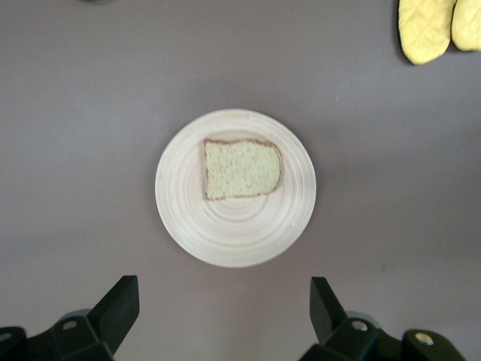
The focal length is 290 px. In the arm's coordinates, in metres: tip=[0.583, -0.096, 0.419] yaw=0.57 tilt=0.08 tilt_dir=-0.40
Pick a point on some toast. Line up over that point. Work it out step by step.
Toast: pixel (242, 168)
Going straight down, the gripper lands at: (228, 183)
Error right in the image: about 0.028 m
Error up in the image: about 0.029 m
Image right, in the arm's axes = (cos(yaw), sin(yaw)) = (cos(0.57), sin(0.57)) = (0.842, 0.540)
Image up, in the arm's axes = (-sin(yaw), cos(yaw)) = (-0.540, 0.842)
Move = error right * image right + error up * image up = 0.028 * (0.842, 0.540) + 0.029 * (-0.540, 0.842) = (0.008, 0.040) m
New position = tip + move = (0.583, -0.096) + (0.008, 0.040) = (0.591, -0.056) m
Distance to move = sqrt(0.008^2 + 0.040^2) = 0.041 m
Already lined up (within 0.02 m)? 0.041 >= 0.02, so no
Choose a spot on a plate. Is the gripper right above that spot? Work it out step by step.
Plate: pixel (237, 233)
Going straight down, the gripper lands at: (228, 183)
Error right in the image: about 0.016 m
Error up in the image: about -0.107 m
Image right, in the arm's axes = (cos(yaw), sin(yaw)) = (cos(0.57), sin(0.57)) = (0.842, 0.540)
Image up, in the arm's axes = (-sin(yaw), cos(yaw)) = (-0.540, 0.842)
Move = error right * image right + error up * image up = 0.016 * (0.842, 0.540) + (-0.107) * (-0.540, 0.842) = (0.071, -0.081) m
New position = tip + move = (0.583, -0.096) + (0.071, -0.081) = (0.654, -0.177) m
Distance to move = sqrt(0.071^2 + (-0.081)^2) = 0.108 m
Lined up (within 0.02 m)? 0.108 >= 0.02, so no
